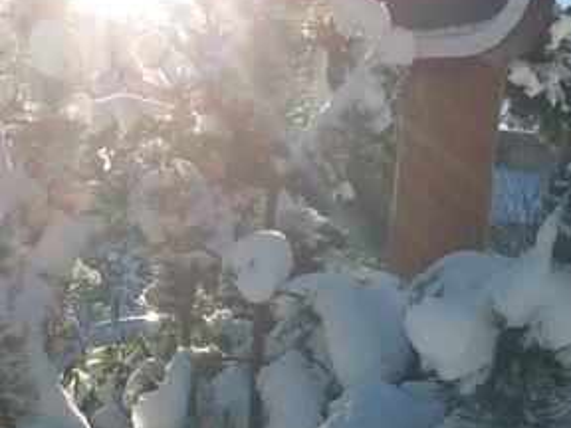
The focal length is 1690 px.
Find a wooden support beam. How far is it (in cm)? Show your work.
Pixel: (443, 163)
Edge pixels: (411, 278), (464, 62)
Size in pixels = √((464 - 411)² + (278 - 62)²) = 222 px
True size ≈ 43.0 cm
Depth = focal length · true size / size in pixels = 1690 · 43.0 / 222 = 327.3 cm
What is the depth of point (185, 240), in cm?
220.7
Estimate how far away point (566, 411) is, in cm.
191.4
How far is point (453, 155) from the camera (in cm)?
326.0
